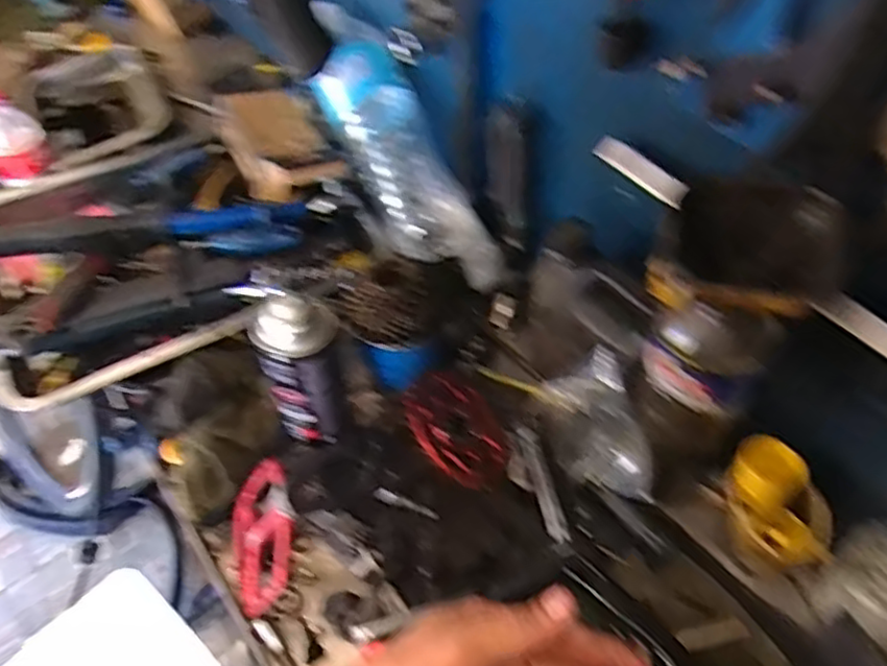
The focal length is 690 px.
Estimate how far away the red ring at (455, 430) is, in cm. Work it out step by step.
Edge pixels: (415, 381), (499, 479)
True size: about 11.8 cm
Size in pixels = sqrt((499 - 415)^2 + (479 - 381)^2) = 129 px
Depth = focal length * true size / size in pixels = 690 * 11.8 / 129 = 63.1 cm
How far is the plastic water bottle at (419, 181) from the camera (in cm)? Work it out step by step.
Edge pixels: (344, 42), (478, 291)
True size: about 30.3 cm
Size in pixels = sqrt((478 - 344)^2 + (291 - 42)^2) = 283 px
Depth = focal length * true size / size in pixels = 690 * 30.3 / 283 = 73.9 cm
